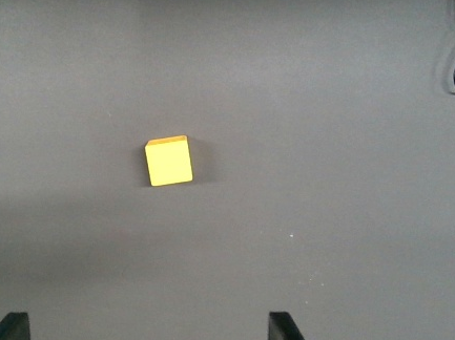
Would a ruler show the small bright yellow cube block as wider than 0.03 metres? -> yes
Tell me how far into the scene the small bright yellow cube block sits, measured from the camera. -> approx. 0.483 metres
